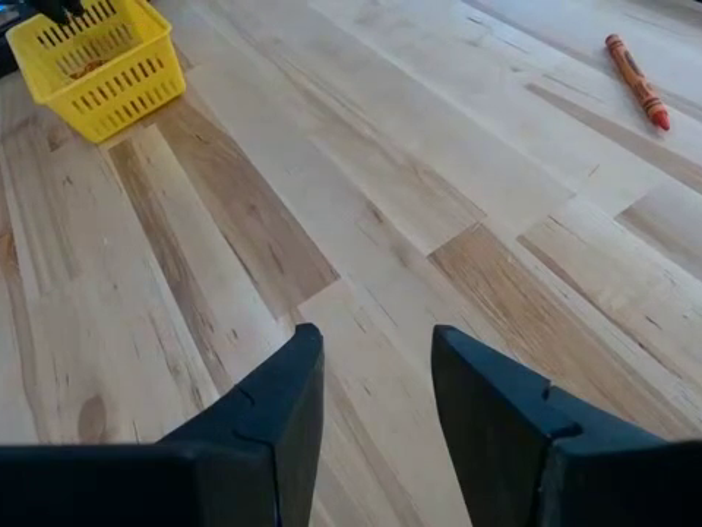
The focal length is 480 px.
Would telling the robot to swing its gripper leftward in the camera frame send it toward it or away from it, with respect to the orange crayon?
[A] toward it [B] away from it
B
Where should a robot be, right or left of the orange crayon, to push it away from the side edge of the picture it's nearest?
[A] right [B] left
A
